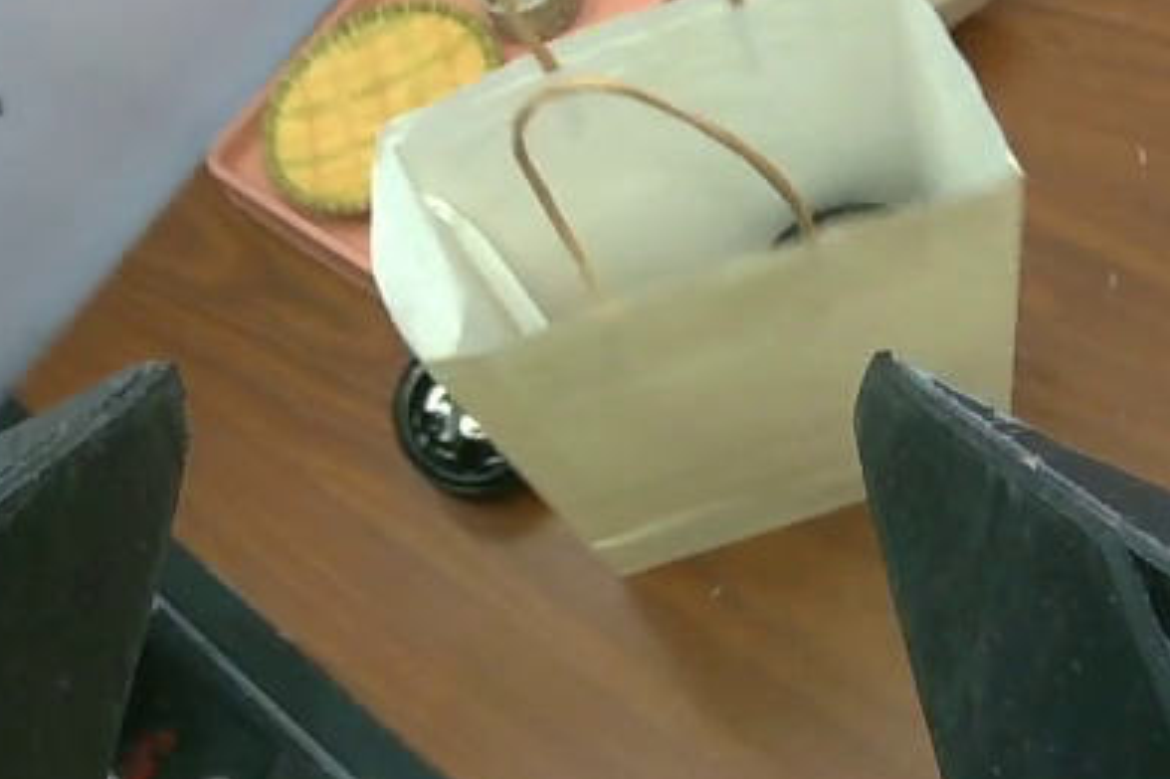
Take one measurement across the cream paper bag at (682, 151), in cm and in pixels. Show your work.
Actual span ≈ 22.5 cm
Edges: (394, 323), (928, 5)
Span in the image = √((928 − 394)² + (323 − 5)²) = 622 px
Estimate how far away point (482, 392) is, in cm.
42.2
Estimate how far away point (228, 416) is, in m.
0.762
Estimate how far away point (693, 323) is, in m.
0.409
